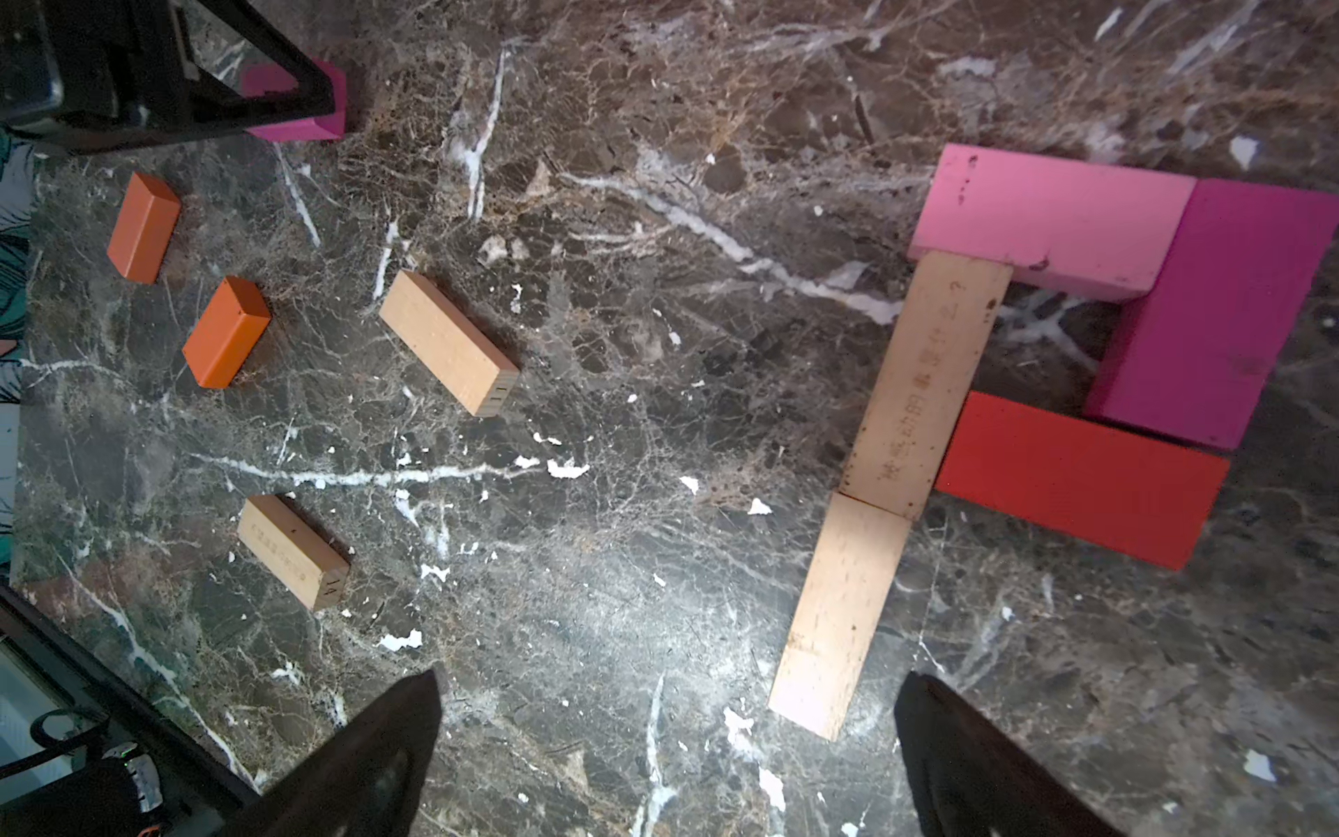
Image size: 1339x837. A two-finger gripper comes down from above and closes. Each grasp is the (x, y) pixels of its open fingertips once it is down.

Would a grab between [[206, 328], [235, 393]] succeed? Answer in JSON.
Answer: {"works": true}

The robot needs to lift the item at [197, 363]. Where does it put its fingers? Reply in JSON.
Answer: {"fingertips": [[207, 299], [266, 373]]}

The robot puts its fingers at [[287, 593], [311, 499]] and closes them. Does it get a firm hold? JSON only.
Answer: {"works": true}

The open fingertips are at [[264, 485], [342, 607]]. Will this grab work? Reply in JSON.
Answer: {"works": true}

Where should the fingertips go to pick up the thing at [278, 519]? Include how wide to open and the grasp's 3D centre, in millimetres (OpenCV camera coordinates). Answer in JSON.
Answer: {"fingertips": [[281, 590], [316, 497]], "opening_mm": 63, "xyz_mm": [-211, 62, 272]}

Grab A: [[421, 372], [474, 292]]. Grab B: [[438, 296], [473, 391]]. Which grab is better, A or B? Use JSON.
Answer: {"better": "A", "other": "too_narrow"}

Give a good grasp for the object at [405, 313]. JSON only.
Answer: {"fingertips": [[432, 385], [480, 297]]}

